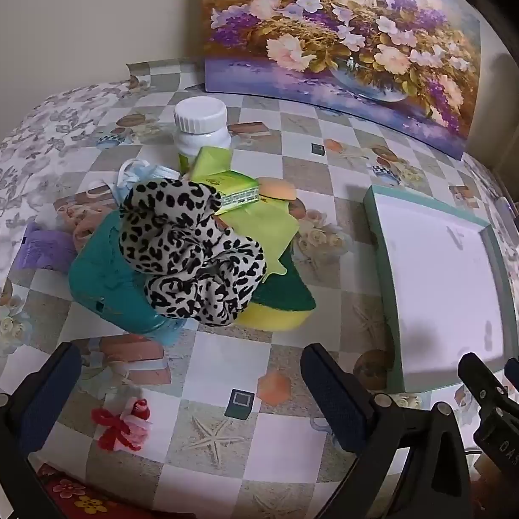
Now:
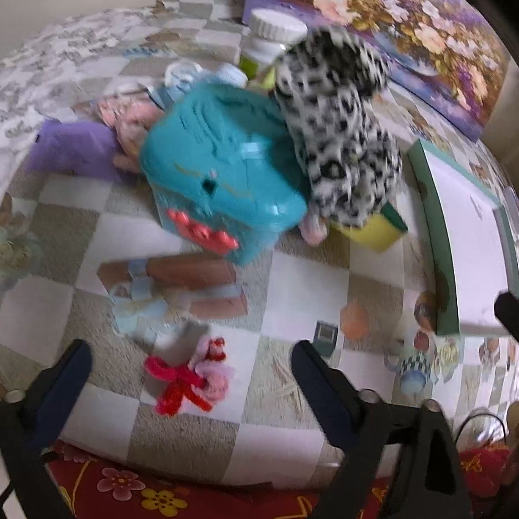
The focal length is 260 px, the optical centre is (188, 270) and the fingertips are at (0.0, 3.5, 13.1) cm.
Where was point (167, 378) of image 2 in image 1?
[106, 425]
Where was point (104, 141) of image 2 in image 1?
[67, 247]
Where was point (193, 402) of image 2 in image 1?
[122, 443]
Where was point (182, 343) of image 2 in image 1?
[121, 401]
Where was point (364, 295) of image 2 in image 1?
[286, 364]
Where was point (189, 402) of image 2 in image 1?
[119, 443]
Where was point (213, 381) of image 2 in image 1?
[132, 430]
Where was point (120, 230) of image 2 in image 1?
[83, 316]
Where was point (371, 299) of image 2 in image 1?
[294, 367]
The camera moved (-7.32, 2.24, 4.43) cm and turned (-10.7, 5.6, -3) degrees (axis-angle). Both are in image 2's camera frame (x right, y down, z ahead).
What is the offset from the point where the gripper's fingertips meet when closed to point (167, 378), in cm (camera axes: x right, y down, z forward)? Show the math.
Same point in image 1: (106, 425)
Lens distortion: too large to triangulate
Estimated depth ≈ 14.2 cm
Right of the camera ≈ -1.2 cm
Down from the camera ≈ 6.3 cm
Offset = (right, down, depth) - fingertips = (-1.2, 6.3, 14.2) - (0.0, 3.5, 13.1) = (-1.2, 2.8, 1.1) cm
If I closed now, would that point be between the fingertips? no
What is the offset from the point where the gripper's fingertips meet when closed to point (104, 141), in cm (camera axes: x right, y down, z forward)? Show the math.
Same point in image 1: (67, 247)
Lens distortion: noticeable, but triangulation still works here
With the camera's turn undone = (67, 247) rotated by (10.7, -5.6, 3) degrees = (32, 186)
Disparity in x = 32 - 104 = -72 px
Pixels from centre = 32 - 188 = -156 px
Depth = (focal length · move right - pixels from centre · move ahead) / disparity = (260 · (-7.32) - (-156) · 4.43) / (-72) = (-1903.2 - (-691.08)) / (-72) = -1212.12 / (-72) = 16.8 cm
Right of the camera ≈ -6.3 cm
Down from the camera ≈ -9.5 cm
Offset = (right, down, depth) - fingertips = (-6.3, -9.5, 16.8) - (0.0, 3.5, 13.1) = (-6.3, -13.0, 3.7) cm
If I closed now, would that point be between the fingertips? no
